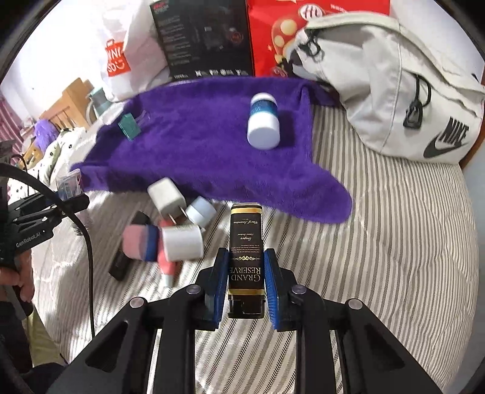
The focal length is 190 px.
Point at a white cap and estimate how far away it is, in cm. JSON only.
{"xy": [182, 242], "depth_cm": 14.2}
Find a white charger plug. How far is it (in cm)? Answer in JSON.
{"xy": [167, 197], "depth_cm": 15.6}
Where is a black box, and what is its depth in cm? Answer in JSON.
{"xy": [245, 252], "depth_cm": 11.7}
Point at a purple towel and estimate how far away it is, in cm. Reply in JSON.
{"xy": [197, 145], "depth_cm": 22.6}
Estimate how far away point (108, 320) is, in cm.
13.1
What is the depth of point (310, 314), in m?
0.06
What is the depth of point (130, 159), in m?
0.23
